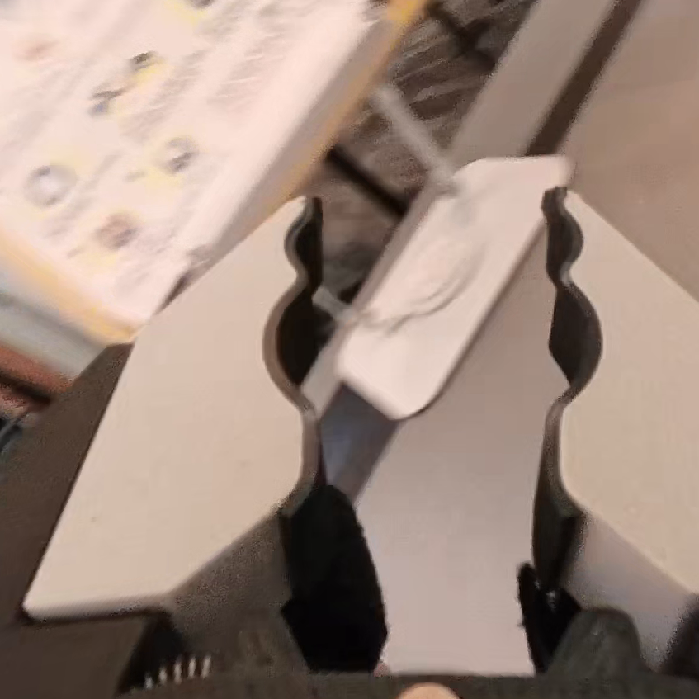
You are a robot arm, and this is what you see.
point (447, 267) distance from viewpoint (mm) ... 514
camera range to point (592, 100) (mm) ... 478
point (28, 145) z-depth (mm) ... 487
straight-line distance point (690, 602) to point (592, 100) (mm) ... 497
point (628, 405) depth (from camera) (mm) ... 79
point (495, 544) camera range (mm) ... 352
